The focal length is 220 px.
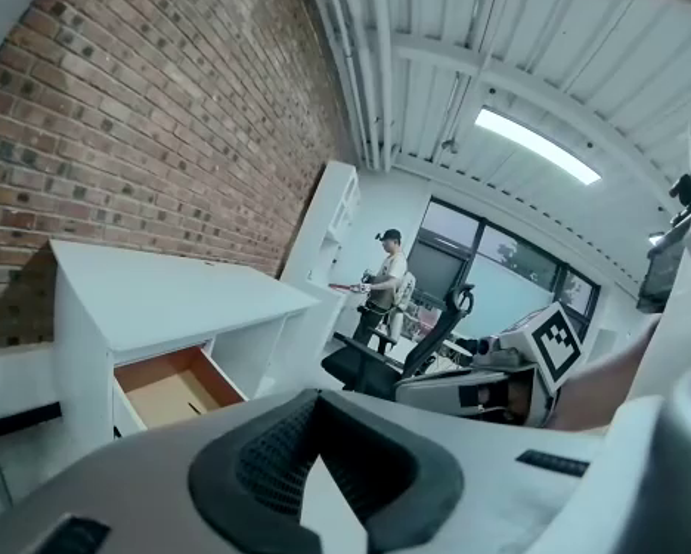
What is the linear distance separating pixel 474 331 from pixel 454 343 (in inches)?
17.81

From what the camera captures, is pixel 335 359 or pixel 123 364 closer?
pixel 123 364

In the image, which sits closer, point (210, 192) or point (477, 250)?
point (210, 192)

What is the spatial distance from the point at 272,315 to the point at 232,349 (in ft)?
1.77

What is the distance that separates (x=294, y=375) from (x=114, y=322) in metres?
1.77

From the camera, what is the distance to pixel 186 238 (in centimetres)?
93.7

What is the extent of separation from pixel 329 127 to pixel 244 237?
1.37m

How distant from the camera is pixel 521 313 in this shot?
3111mm

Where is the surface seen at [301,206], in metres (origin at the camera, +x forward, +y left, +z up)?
(2.028, 0.403, 0.677)

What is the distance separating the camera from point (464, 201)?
3.19 meters

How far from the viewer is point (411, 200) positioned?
124.73 inches

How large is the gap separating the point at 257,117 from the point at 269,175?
0.40 metres

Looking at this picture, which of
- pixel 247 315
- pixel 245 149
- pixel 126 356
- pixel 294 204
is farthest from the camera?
pixel 294 204

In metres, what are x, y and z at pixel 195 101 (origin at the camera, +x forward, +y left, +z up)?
(0.661, 0.599, 0.749)

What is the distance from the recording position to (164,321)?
382 mm

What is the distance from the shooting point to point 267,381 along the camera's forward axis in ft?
4.33

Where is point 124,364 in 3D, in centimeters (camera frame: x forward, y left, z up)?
(31.3, 45.5, -18.4)

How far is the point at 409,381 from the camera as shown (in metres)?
0.21

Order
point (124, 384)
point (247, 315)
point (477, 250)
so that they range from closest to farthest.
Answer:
point (124, 384)
point (247, 315)
point (477, 250)

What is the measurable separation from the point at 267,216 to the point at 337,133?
1274mm

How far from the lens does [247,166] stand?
1146 millimetres

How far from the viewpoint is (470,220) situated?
10.708ft

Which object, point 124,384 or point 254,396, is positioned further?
point 254,396
